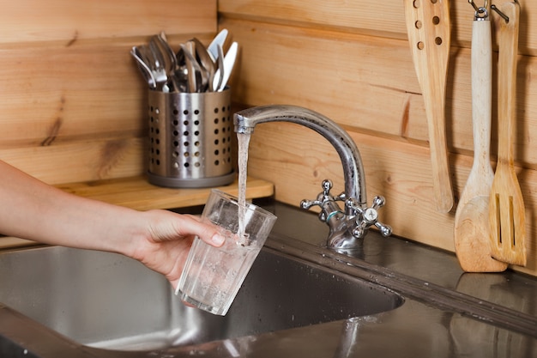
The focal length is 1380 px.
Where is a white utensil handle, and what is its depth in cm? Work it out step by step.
Pixel: (482, 88)
Edges: (480, 20), (482, 164)
Size in pixels = √((482 - 480)² + (164 - 20)²) = 144 px
Real size ≈ 16.5 cm
Depth = focal length × real size / size in pixels = 1380 × 16.5 / 144 = 158.1 cm
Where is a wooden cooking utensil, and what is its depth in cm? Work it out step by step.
Pixel: (482, 167)
Edges: (474, 270), (485, 10)
Size in pixels = √((485 - 474)² + (270 - 10)²) = 260 px
Real size ≈ 30.3 cm
Depth = focal length × real size / size in pixels = 1380 × 30.3 / 260 = 160.8 cm
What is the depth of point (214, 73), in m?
1.923
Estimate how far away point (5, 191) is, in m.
1.559
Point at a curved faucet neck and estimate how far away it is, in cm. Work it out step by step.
Pixel: (320, 128)
Edges: (253, 107), (365, 176)
Size in pixels = √((365 - 253)² + (176 - 107)²) = 132 px
Real size ≈ 16.1 cm
Depth = focal length × real size / size in pixels = 1380 × 16.1 / 132 = 168.3 cm
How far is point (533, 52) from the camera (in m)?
1.568
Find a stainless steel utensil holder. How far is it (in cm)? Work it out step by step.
Pixel: (190, 139)
Edges: (188, 93), (192, 187)
Size in pixels = √((192 - 188)² + (187 - 93)²) = 94 px
Real size ≈ 13.1 cm
Depth = focal length × real size / size in pixels = 1380 × 13.1 / 94 = 192.3 cm
